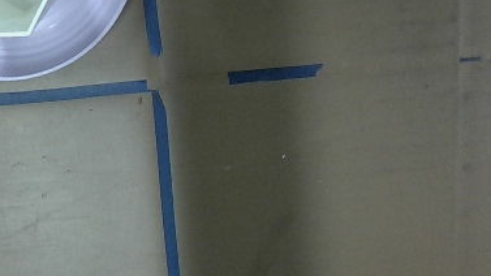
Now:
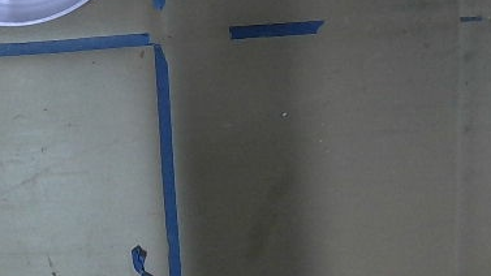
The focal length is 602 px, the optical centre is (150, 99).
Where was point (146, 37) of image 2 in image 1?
[144, 83]
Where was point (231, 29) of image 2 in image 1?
[229, 74]
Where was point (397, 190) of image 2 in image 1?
[396, 228]
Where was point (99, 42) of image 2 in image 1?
[97, 90]
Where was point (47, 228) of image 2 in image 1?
[50, 271]
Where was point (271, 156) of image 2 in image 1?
[271, 198]
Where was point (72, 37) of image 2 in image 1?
[69, 85]
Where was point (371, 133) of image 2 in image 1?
[370, 173]
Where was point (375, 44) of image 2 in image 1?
[374, 86]
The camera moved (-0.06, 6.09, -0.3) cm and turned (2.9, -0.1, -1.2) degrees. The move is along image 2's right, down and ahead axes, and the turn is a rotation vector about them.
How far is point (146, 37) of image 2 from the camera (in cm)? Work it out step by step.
In image 1: (144, 83)
Lens distortion: small
Corrected for the turn = (144, 83) rotated by (-2.9, 0.1, 1.2) degrees = (145, 113)
Parallax in y = 113 − 37 = 76 px
Pixels from centre = 113 − 99 = 14 px
Depth = (focal length × move down − pixels from centre × move ahead) / parallax = (602 × 6.09 − 14 × (-0.3)) / 76 = (3666.18 − (-4.2)) / 76 = 3670.38 / 76 = 48.3 cm
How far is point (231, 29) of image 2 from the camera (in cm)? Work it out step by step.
In image 1: (229, 74)
Lens distortion: small
Corrected for the turn = (229, 74) rotated by (-2.9, 0.1, 1.2) degrees = (230, 106)
Parallax in y = 106 − 29 = 77 px
Pixels from centre = 106 − 99 = 7 px
Depth = (focal length × move down − pixels from centre × move ahead) / parallax = (602 × 6.09 − 7 × (-0.3)) / 77 = (3666.18 − (-2.1)) / 77 = 3668.28 / 77 = 47.6 cm
